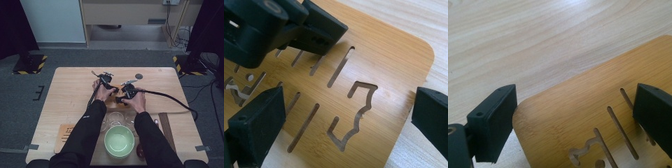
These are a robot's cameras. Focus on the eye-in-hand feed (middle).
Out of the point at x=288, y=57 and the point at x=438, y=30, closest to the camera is the point at x=288, y=57.
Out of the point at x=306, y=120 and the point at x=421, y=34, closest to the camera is the point at x=306, y=120.
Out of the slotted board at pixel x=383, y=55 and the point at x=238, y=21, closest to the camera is the point at x=238, y=21.
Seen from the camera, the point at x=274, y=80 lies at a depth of 9.9 cm.
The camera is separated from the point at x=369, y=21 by 11.6 cm.
